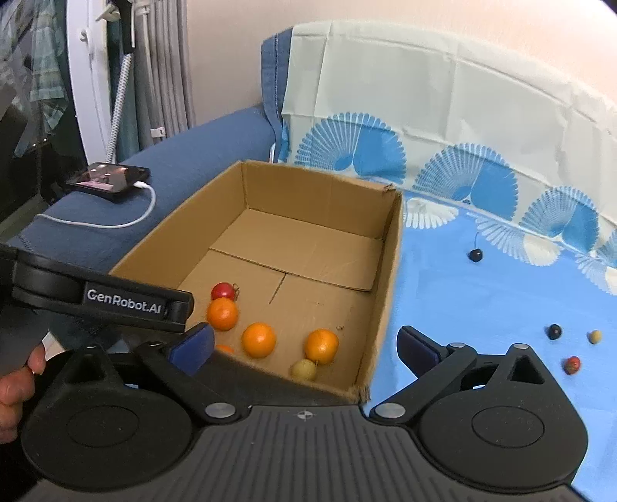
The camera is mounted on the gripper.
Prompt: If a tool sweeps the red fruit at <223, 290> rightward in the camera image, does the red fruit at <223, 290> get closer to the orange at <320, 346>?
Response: yes

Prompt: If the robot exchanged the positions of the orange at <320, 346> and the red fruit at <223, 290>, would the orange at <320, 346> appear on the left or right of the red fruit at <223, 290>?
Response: left

